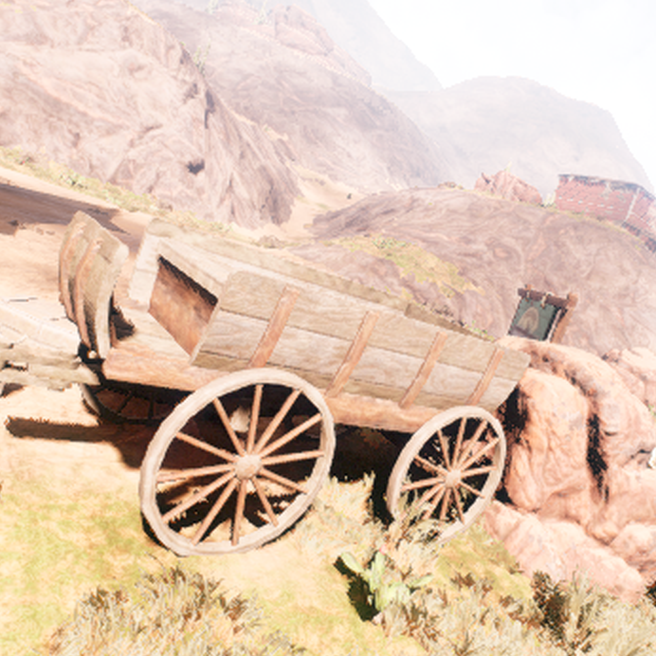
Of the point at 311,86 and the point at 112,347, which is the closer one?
the point at 112,347

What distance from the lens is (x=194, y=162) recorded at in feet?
109

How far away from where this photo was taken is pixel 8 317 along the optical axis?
573 cm

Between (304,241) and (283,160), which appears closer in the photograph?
(304,241)

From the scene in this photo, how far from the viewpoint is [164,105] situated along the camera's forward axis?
32.8m

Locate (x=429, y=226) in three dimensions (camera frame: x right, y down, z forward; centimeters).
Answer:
(597, -595, 3411)

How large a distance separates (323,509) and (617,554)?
2575 mm

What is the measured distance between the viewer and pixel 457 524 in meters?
4.96

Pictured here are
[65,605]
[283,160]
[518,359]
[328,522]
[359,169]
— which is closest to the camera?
[65,605]

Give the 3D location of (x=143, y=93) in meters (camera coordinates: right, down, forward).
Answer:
(-9.40, -12.32, 32.16)

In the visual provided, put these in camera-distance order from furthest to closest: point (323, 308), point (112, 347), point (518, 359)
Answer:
point (518, 359) > point (323, 308) > point (112, 347)

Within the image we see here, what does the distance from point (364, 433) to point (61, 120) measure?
2802cm

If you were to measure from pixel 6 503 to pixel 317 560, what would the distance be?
179 centimetres

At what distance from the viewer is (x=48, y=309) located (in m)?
6.01

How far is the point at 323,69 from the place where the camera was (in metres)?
68.4

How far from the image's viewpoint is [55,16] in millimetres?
31680

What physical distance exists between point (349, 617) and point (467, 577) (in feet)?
3.73

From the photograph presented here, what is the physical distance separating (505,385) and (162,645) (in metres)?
3.13

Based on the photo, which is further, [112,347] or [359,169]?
[359,169]

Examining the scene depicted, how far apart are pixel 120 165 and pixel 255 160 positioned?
40.0 feet

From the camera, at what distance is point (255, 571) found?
3.74 metres

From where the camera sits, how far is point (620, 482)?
4946mm

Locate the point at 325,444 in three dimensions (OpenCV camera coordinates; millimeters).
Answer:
(9, 715, 3927)
